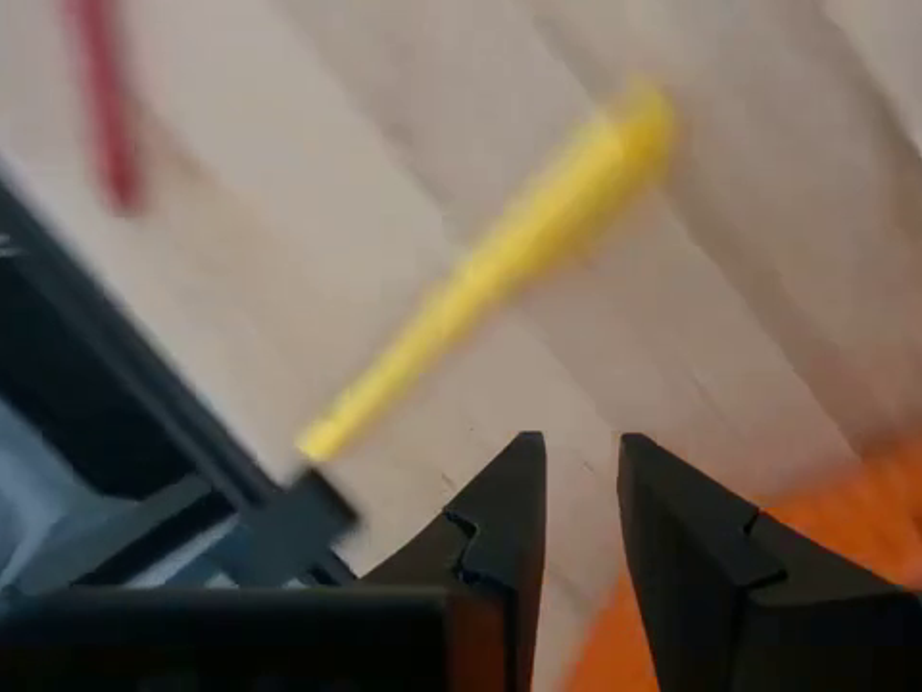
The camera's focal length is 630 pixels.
From the camera's view, if a tape measure were pulled out from the gripper to reach the red stick at <93, 50>, which way would it extend, right or left?
Answer: left
If the goal is to get the red stick at <93, 50> farther from the photo's vertical midline, should I tap its left or right side?
Answer: right
